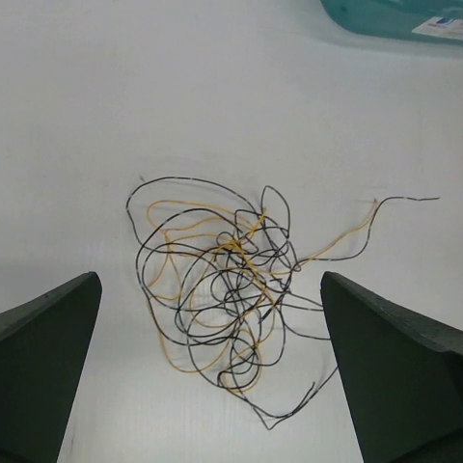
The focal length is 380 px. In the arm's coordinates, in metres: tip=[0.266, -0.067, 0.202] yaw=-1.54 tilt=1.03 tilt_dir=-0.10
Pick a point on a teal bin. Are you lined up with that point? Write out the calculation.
Teal bin: pixel (422, 24)
Going straight down, the gripper lands at: (150, 289)
Offset right in the image ~ 0.269 m
Offset up in the image ~ 0.268 m
Image right, in the arm's axes = (cos(yaw), sin(yaw)) = (cos(-1.54), sin(-1.54)) = (0.031, -1.000)
Image up, in the arm's axes = (-sin(yaw), cos(yaw)) = (1.000, 0.031)
Move = offset right * image right + offset up * image up = 0.269 * (0.031, -1.000) + 0.268 * (1.000, 0.031) = (0.276, -0.261) m
New position = tip + move = (0.266, -0.067) + (0.276, -0.261) = (0.542, -0.328) m
Distance to move = sqrt(0.276**2 + (-0.261)**2) = 0.380 m
Lined up (within 0.02 m)? 0.380 >= 0.02, so no
